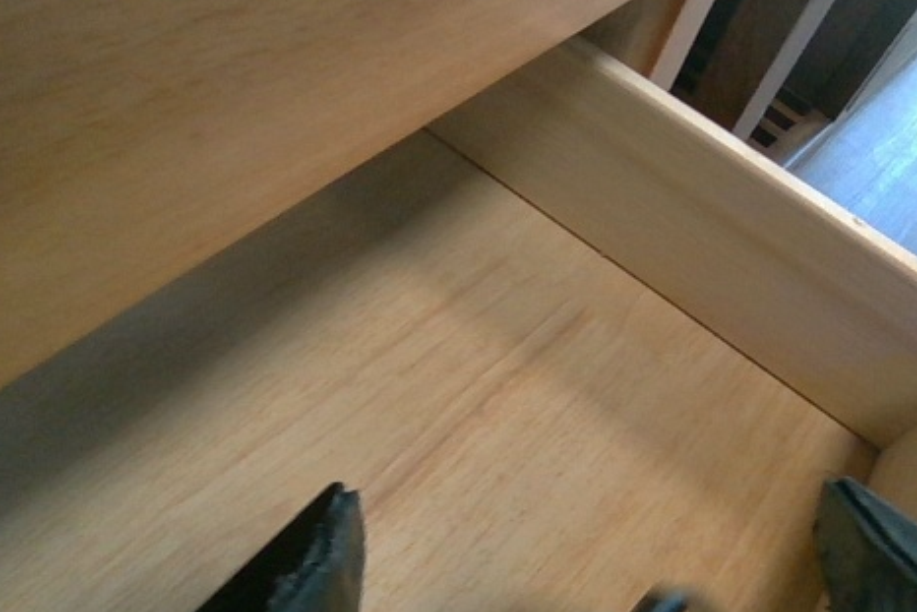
Suppose you drive the end effector forward by 80 mm. Would you still come up short of the drawer at (589, 347)? True or false?

true

What lateral offset separates the drawer at (589, 347) from the gripper's fingertips in millimeters? A rough figure will do. Number only. Positive means right.

+21

